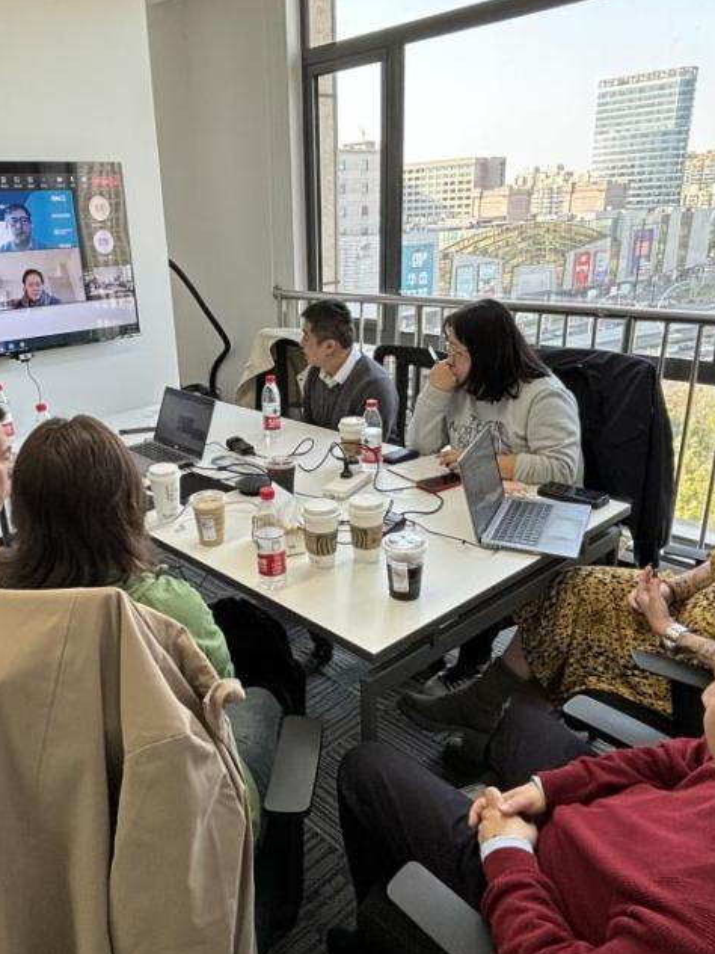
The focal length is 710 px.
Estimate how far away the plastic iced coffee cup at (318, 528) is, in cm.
166.4
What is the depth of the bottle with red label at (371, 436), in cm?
237.9
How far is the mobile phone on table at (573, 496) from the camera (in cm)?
200.2
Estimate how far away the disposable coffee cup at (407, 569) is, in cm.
150.6
